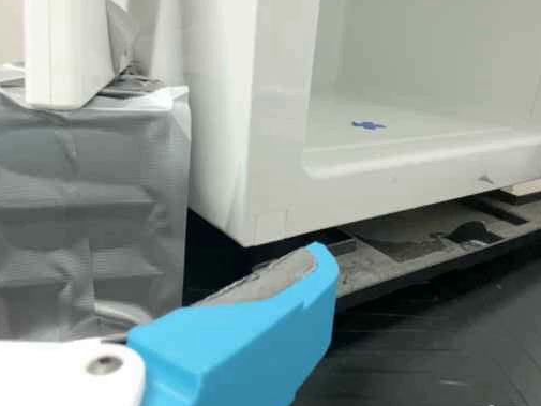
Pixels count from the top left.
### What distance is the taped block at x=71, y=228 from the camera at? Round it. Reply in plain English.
Roughly 8 inches from the viewpoint.

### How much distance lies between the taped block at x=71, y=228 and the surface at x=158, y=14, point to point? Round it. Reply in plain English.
It comes to 5 inches.

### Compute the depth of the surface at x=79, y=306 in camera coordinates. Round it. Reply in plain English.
Roughly 8 inches from the viewpoint.

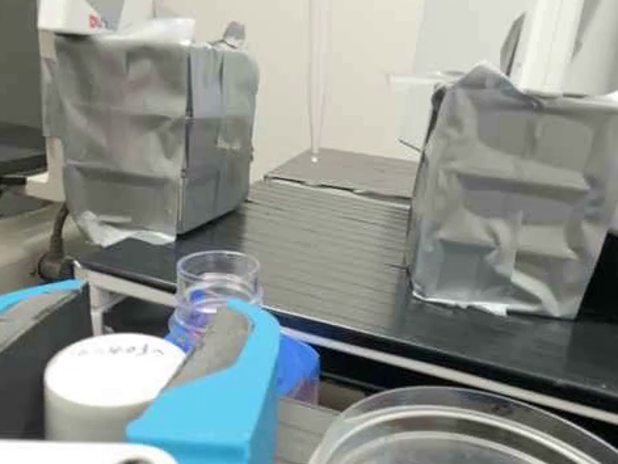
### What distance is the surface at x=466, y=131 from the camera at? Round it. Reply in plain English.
Roughly 11 inches from the viewpoint.

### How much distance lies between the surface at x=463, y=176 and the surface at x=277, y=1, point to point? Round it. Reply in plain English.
It comes to 36 inches.

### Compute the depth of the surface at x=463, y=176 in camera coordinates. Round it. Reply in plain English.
Roughly 11 inches from the viewpoint.

